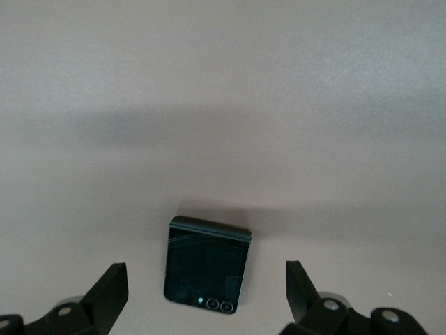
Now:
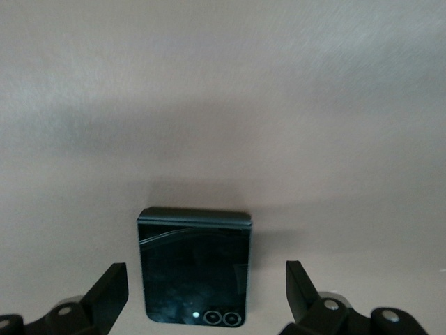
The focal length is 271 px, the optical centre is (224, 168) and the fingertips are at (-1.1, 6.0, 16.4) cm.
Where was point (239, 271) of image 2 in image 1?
[237, 272]
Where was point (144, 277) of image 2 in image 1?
[167, 266]
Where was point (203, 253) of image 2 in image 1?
[212, 255]
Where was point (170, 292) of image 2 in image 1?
[184, 280]
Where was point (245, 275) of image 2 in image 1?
[241, 275]
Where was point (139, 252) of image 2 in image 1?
[167, 248]
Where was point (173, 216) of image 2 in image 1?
[195, 224]
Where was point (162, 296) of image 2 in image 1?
[178, 282]
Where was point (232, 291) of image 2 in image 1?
[230, 286]
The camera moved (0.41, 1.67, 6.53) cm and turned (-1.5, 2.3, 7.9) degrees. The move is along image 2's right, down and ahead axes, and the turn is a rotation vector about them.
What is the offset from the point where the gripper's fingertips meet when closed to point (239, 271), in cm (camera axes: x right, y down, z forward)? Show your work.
In image 1: (237, 272)
Lens distortion: small
With the camera's turn undone = (237, 272) rotated by (1.5, -2.3, -7.9) degrees = (240, 262)
Shift in y = 262 - 271 = -9 px, too small to triangulate
Depth by eye: about 16.9 cm
Right of the camera = (x - centre x) * depth / focal length = (239 - 224) * 16.9 / 271 = 0.9 cm
Down from the camera = (y - centre y) * depth / focal length = (271 - 168) * 16.9 / 271 = 6.4 cm
Offset = (right, down, depth) - fingertips = (0.9, 6.4, 16.9) - (-1.1, 6.0, 16.4) = (2.0, 0.4, 0.5) cm
Is that point where the fingertips would close? yes
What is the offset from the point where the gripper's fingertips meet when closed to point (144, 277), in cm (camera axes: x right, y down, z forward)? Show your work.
In image 1: (167, 266)
Lens distortion: small
With the camera's turn undone = (167, 266) rotated by (1.5, -2.3, -7.9) degrees = (170, 266)
Shift in x = 170 - 144 = 26 px
Pixels from centre = 170 - 224 = -54 px
Depth = (focal length * move right - pixels from centre * move ahead) / shift = (271 * 0.41 - (-54) * 6.53) / 26 = (111.11 - (-352.62)) / 26 = 463.73 / 26 = 17.8 cm
Right of the camera = (x - centre x) * depth / focal length = (144 - 224) * 17.8 / 271 = -5.3 cm
Down from the camera = (y - centre y) * depth / focal length = (277 - 168) * 17.8 / 271 = 7.2 cm
Offset = (right, down, depth) - fingertips = (-5.3, 7.2, 17.8) - (-1.1, 6.0, 16.4) = (-4.2, 1.2, 1.4) cm
Is that point where the fingertips would close? maybe
